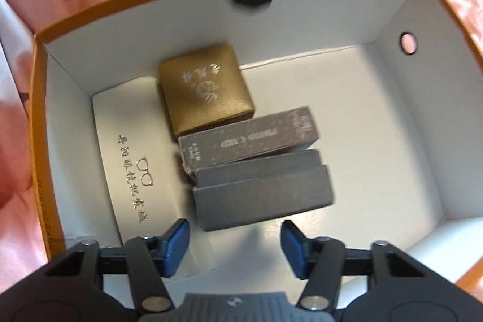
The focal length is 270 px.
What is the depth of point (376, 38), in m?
0.249
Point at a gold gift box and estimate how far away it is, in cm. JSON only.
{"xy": [205, 91], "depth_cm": 19.0}
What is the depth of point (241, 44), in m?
0.211
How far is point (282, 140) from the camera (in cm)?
17.0
